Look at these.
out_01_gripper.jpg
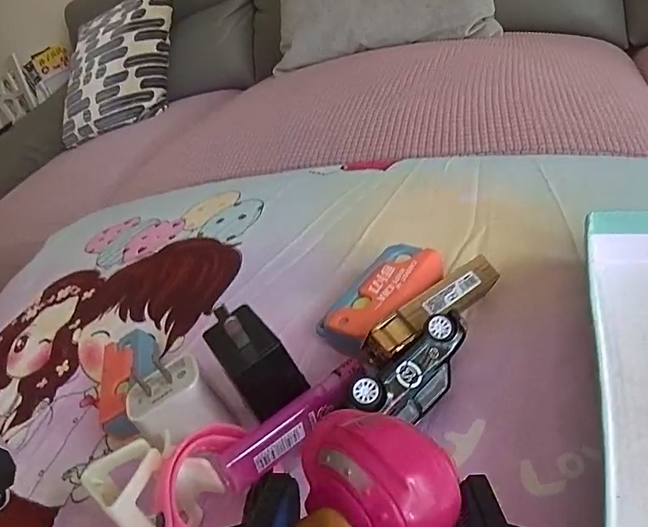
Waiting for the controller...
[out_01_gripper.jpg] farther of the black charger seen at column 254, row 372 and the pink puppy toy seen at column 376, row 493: the black charger
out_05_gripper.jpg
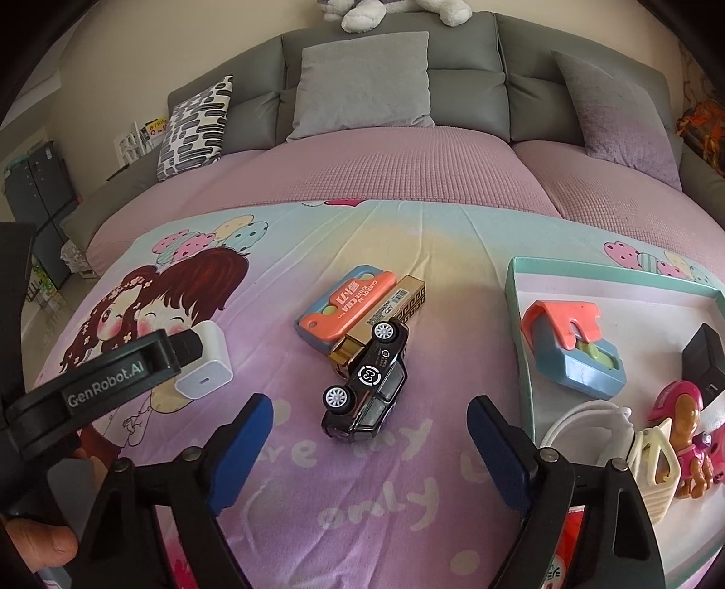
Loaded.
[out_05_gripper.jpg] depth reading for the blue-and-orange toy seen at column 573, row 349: 11 centimetres
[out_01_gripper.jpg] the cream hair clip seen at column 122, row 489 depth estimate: 17 centimetres
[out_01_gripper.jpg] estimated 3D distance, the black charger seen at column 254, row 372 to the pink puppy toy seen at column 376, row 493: 11 centimetres
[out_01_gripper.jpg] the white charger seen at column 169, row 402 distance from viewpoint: 20 centimetres
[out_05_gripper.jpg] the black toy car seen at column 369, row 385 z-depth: 13 centimetres
